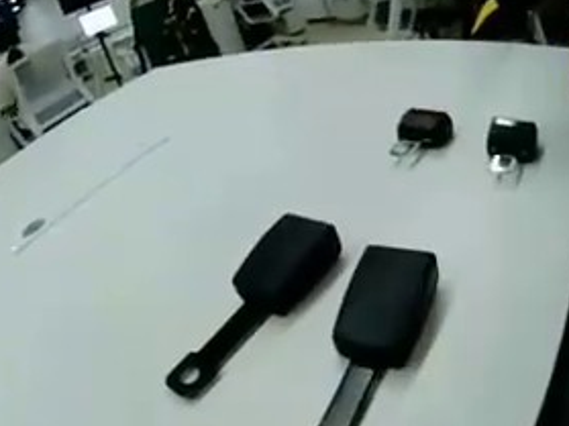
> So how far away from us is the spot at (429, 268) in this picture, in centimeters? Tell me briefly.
Roughly 25.2 cm from the viewpoint.
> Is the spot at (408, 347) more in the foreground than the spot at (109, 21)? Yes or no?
yes
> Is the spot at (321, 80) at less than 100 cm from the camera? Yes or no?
yes
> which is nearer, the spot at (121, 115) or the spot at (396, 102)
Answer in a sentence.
The spot at (396, 102) is closest.
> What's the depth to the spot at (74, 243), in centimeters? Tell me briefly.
Close to 46.1 cm.
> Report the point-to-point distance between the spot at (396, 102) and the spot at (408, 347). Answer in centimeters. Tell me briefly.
approx 38.0 cm
